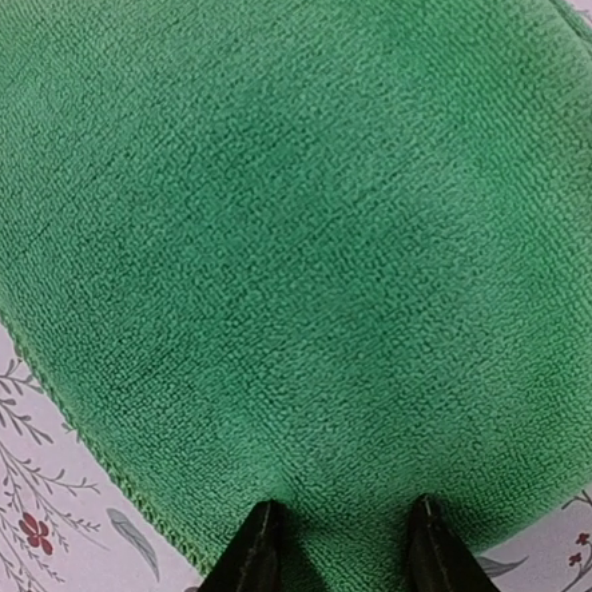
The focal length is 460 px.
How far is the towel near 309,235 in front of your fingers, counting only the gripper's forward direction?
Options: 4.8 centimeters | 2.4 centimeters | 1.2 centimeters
2.4 centimeters

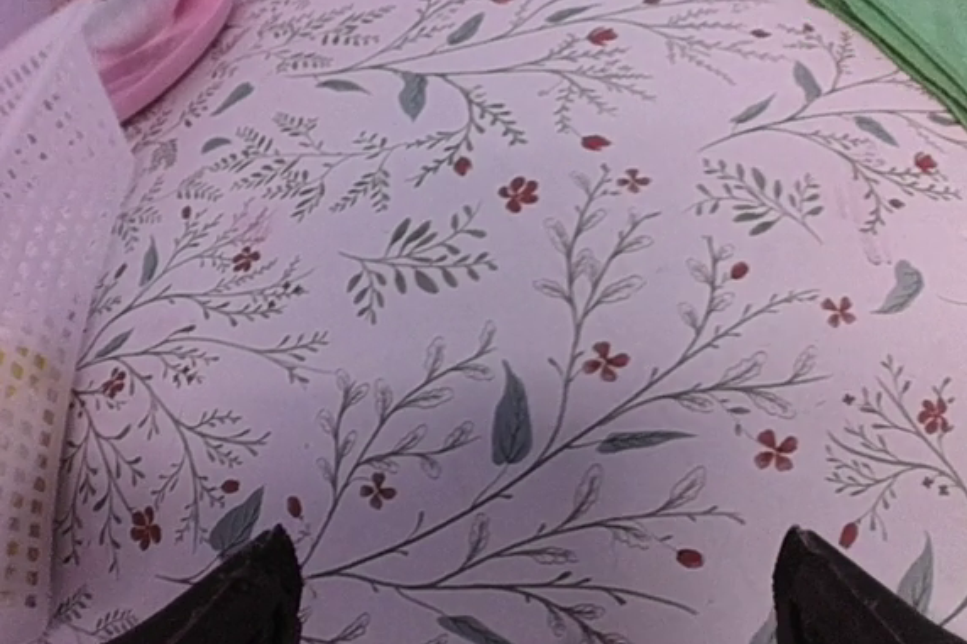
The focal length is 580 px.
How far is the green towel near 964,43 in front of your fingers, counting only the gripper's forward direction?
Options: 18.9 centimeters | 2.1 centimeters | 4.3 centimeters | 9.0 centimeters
18.9 centimeters

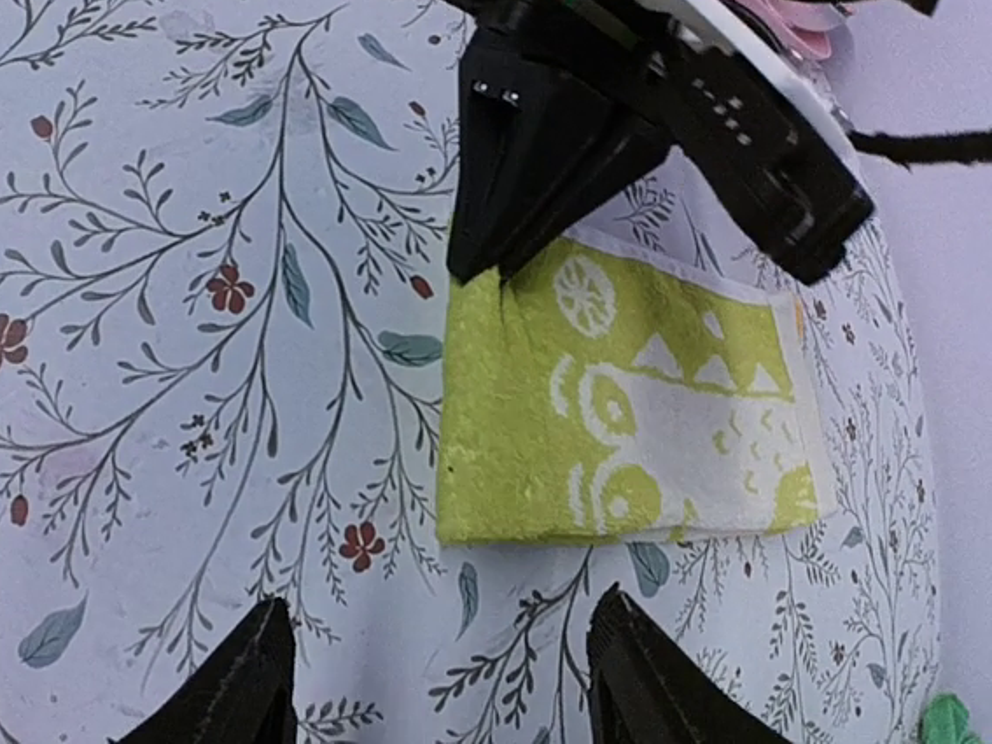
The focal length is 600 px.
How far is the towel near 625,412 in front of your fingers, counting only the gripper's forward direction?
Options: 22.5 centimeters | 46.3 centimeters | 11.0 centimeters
11.0 centimeters

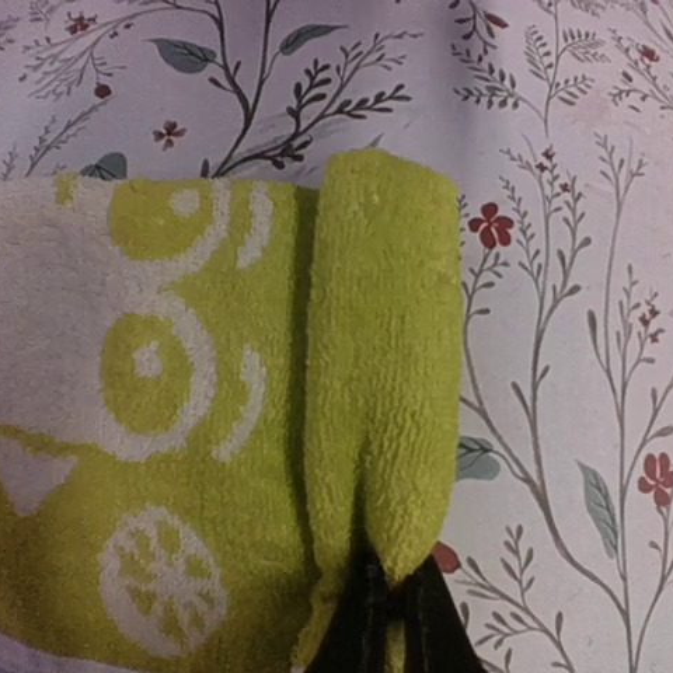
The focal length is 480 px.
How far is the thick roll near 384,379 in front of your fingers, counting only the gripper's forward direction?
1.5 centimeters

